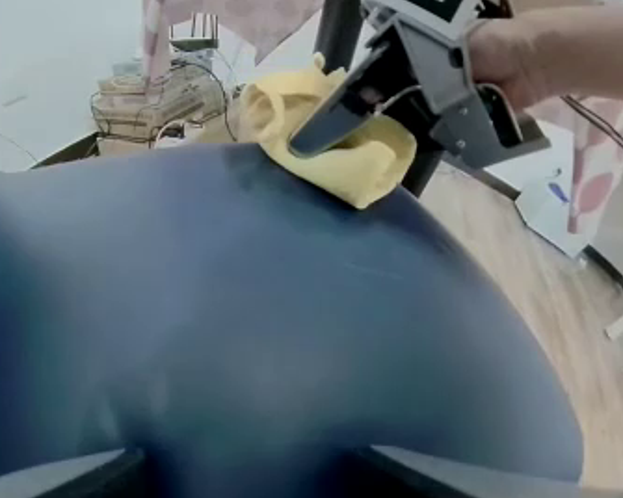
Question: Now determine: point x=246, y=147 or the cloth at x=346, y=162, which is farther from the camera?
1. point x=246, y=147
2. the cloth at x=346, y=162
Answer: 1

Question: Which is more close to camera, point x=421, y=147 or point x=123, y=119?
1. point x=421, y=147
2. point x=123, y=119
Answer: 1

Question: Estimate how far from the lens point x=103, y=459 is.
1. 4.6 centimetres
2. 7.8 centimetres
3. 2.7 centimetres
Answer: 1

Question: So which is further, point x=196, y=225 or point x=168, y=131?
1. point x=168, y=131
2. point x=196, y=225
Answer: 1

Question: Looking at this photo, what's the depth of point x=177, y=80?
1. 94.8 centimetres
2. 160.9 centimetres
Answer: 1

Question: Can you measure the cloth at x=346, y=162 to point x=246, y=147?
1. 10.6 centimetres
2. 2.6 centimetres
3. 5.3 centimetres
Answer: 1

